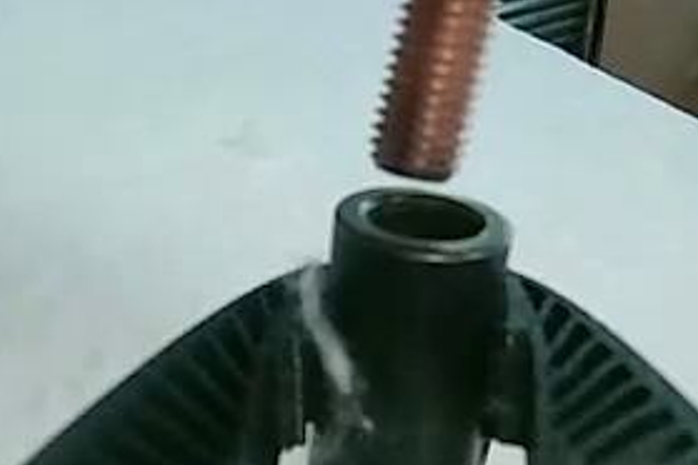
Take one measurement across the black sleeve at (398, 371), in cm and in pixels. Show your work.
Actual size ≈ 2.2 cm
Endpoints: (307, 361), (498, 383)
Size in the image = √((498 - 307)² + (383 - 361)²) = 192 px
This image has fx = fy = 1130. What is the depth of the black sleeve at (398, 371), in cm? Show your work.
Distance from the camera = focal length · actual size / size in the image = 1130 · 2.2 / 192 = 12.9 cm
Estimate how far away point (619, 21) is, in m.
1.436
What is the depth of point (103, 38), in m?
0.501
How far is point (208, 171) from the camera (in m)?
0.421
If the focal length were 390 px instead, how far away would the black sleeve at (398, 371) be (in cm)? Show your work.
Distance from the camera = focal length · actual size / size in the image = 390 · 2.2 / 192 = 4.5 cm
